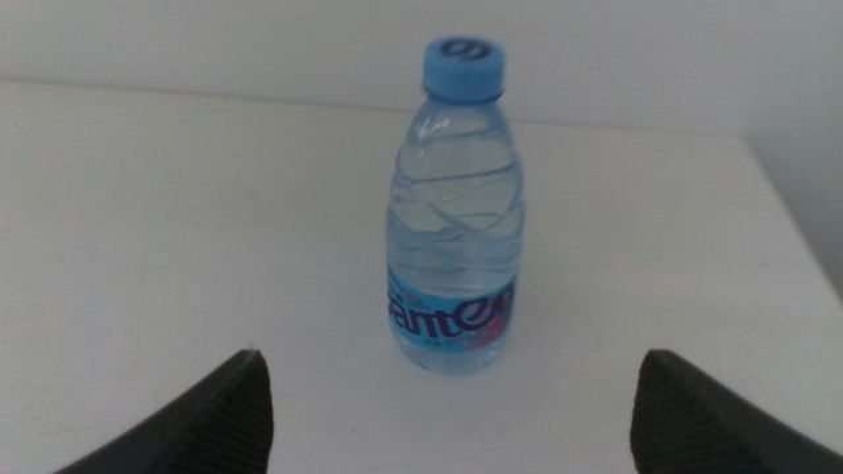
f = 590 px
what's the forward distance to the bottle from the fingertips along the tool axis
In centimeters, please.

12.8 cm

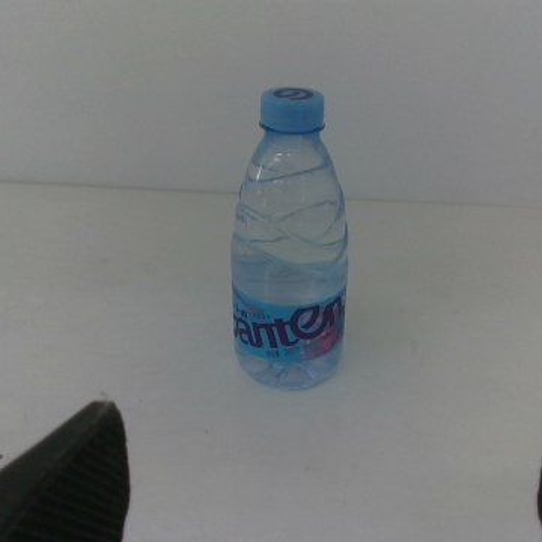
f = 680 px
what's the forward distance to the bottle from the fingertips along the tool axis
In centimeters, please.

22.7 cm

